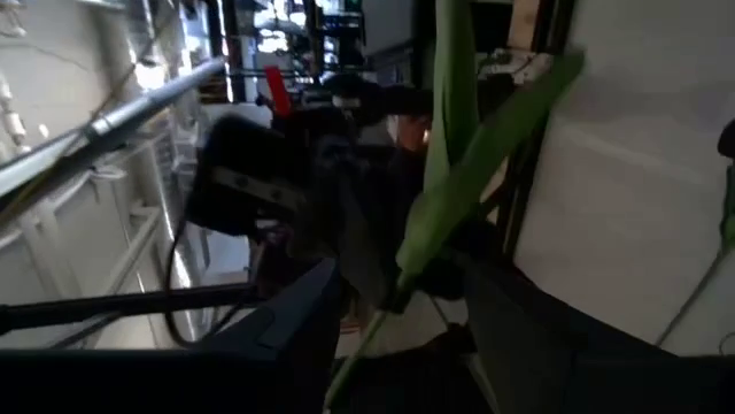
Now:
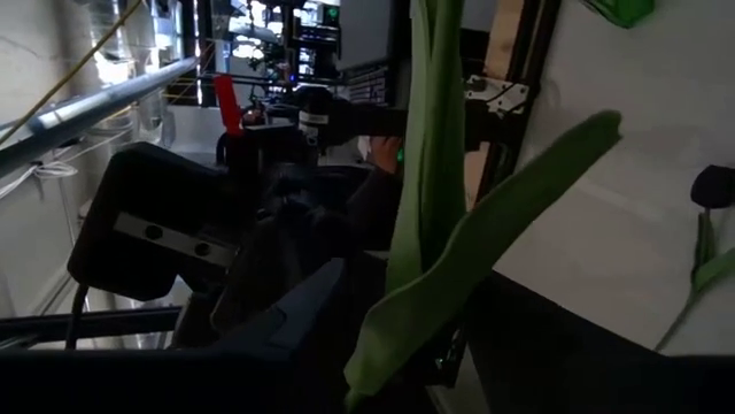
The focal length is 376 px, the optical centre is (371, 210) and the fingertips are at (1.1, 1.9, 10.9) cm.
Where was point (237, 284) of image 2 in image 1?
[305, 221]
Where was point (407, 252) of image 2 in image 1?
[439, 171]
